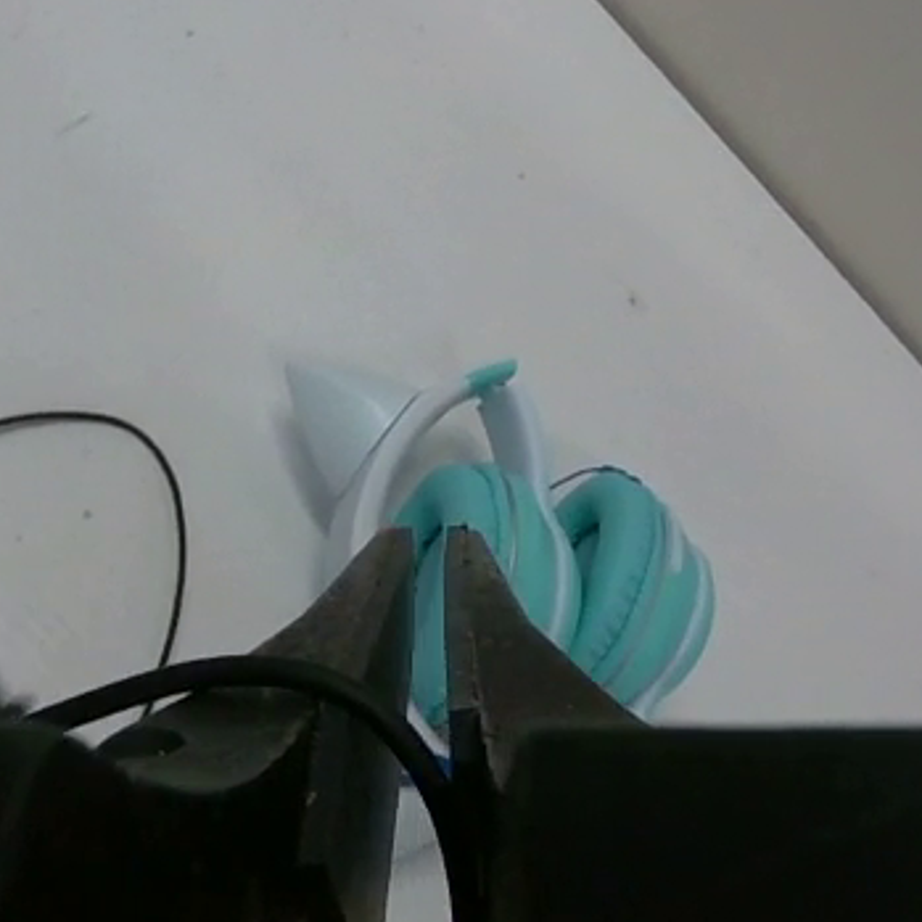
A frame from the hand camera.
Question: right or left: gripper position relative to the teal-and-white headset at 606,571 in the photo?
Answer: left

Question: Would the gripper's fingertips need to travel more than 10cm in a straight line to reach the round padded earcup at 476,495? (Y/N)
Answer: Y

